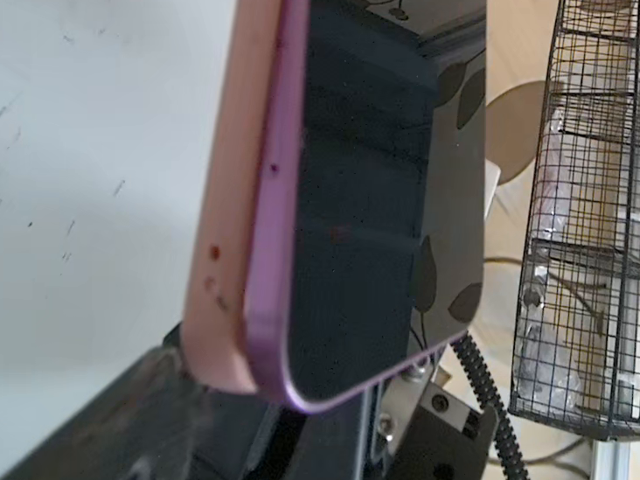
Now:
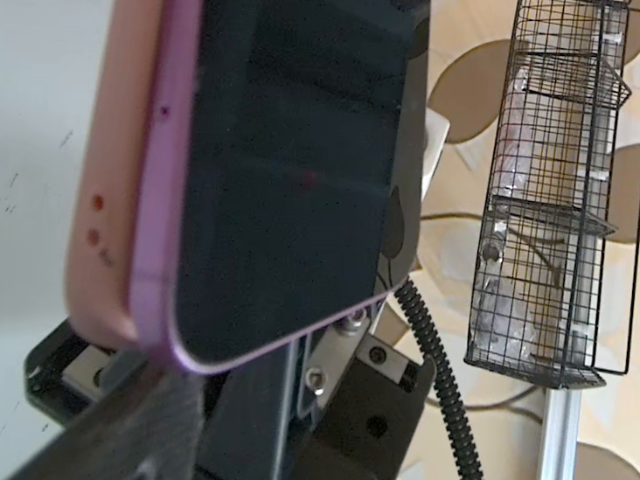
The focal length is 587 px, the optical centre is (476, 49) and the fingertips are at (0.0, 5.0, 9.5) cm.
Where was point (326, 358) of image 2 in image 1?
[394, 405]
